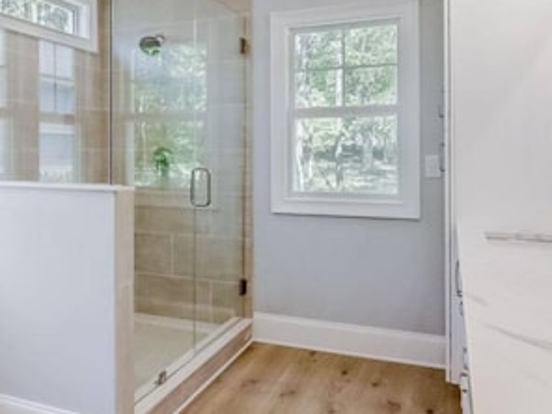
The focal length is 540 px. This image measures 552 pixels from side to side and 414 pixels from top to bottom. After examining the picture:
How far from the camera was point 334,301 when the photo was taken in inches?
140

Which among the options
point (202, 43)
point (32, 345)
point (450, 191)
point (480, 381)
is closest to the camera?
point (480, 381)

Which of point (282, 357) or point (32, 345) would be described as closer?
point (32, 345)

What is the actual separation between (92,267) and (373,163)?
197 cm

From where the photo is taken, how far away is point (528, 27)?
8.39 feet

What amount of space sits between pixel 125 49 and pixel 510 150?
210 cm

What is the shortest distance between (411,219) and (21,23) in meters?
2.59

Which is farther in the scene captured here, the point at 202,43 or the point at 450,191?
the point at 202,43

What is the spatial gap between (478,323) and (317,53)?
8.43 ft

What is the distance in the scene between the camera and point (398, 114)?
3.37 m

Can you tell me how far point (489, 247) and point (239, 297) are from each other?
1.93 m

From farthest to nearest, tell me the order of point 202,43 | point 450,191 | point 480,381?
point 202,43
point 450,191
point 480,381

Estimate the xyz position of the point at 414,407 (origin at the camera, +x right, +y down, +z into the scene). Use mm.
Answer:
(640, 961, 2866)

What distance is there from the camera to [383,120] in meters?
3.41

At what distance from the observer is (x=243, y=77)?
11.7 feet

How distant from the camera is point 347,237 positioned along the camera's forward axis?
11.5 ft

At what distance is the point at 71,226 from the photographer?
2087 millimetres

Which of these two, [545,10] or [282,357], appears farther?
[282,357]

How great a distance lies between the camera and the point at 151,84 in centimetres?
318

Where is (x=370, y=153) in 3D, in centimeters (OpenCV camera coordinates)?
(55, -34, 345)

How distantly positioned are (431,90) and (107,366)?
2.35m

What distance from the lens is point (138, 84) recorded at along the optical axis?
3134 mm

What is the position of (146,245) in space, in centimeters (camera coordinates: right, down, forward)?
(-81, 23, 323)
